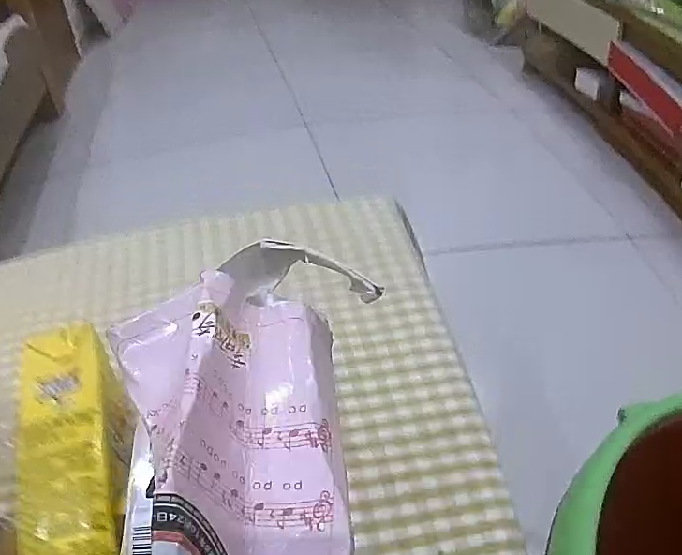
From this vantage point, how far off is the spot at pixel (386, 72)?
5.9 ft
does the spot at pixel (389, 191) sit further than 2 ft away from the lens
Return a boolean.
true
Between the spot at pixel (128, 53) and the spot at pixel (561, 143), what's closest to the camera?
the spot at pixel (561, 143)
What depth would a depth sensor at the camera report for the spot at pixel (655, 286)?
3.4 ft
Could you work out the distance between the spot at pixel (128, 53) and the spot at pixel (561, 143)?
5.6 ft
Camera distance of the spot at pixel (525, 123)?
5.0 ft
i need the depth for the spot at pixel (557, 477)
2.4 ft
